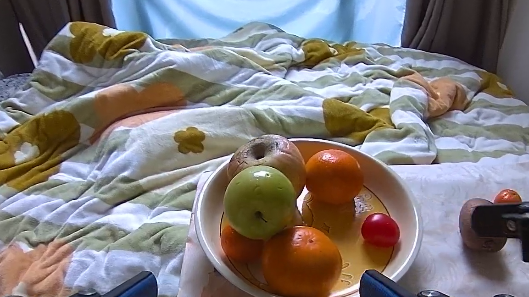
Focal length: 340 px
Q: Which thirds line would the small red fruit at (380,228) have to cross the centre of the frame to reach: left or right?
A: left
Q: If the image were mistakenly rotated a full 360 degrees, which side of centre would the brown kiwi land on, left or right?
A: right
Q: Would swinging the camera left bring the cream bowl at (412,244) closer to the middle of the image?
A: no
Q: Suppose the brown kiwi is centered in the frame; which way should the camera turn to center the small red fruit at (380,228) instead, left or right?
A: left
